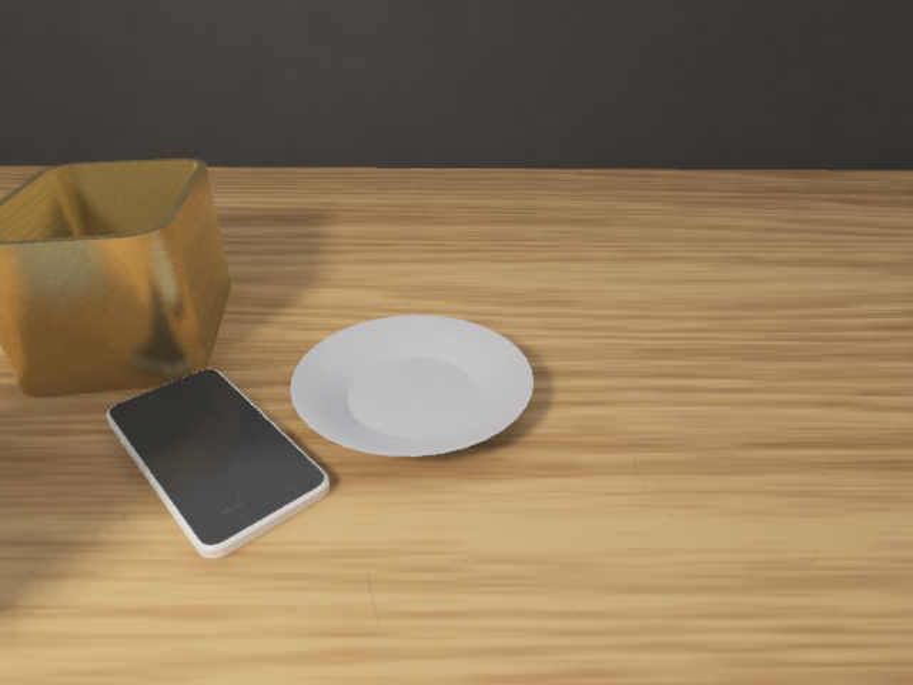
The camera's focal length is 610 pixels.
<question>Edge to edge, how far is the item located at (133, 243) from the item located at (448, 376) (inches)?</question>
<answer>About 2.9 in.</answer>
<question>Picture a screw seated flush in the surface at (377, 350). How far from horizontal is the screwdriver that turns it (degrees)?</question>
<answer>About 62°.</answer>
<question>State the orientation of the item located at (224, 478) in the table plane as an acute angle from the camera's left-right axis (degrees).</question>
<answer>About 47°.</answer>
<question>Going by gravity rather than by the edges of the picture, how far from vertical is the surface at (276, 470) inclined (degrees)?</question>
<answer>About 90°.</answer>
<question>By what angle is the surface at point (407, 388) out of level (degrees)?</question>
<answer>About 0°.</answer>
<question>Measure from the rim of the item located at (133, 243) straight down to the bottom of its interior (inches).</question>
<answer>About 3.8 in.</answer>
